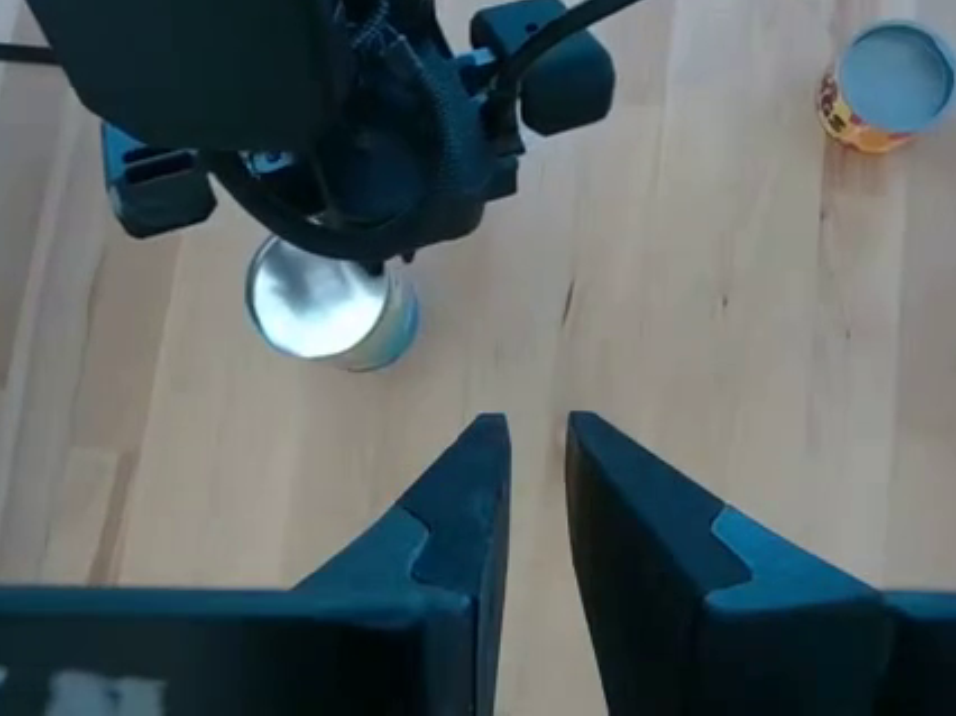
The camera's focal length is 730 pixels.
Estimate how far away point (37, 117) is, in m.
0.467
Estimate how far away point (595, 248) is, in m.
0.427
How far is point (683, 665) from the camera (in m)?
0.062
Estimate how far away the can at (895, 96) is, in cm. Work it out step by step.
Physical size: about 6.4 cm
Opposite edges: (846, 47), (928, 129)
Size in pixels = sqrt((928 - 846)^2 + (129 - 47)^2) = 116 px
Depth = focal length * physical size / size in pixels = 730 * 6.4 / 116 = 40.3 cm
